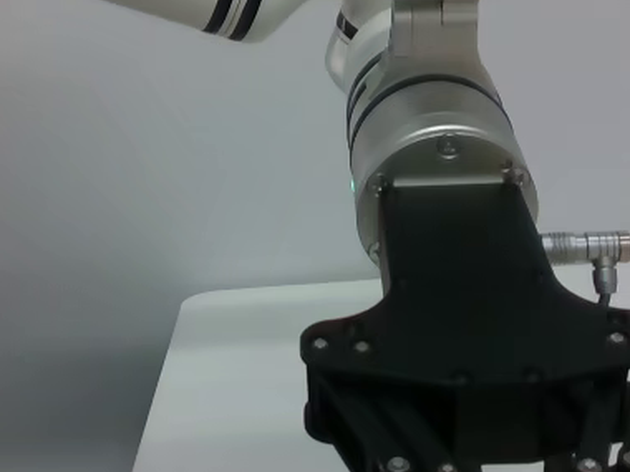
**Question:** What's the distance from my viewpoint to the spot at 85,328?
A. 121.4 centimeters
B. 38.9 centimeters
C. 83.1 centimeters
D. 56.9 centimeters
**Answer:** C.

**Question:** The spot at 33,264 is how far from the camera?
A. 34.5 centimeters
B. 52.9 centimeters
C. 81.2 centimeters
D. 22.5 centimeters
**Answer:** C.

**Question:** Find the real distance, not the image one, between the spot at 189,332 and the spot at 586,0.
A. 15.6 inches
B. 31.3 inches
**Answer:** A.

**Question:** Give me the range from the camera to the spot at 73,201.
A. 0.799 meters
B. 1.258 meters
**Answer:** A.

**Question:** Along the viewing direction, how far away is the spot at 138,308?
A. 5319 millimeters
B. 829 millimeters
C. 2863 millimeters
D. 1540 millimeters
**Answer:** B.

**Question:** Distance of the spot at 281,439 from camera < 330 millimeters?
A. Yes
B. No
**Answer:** B.

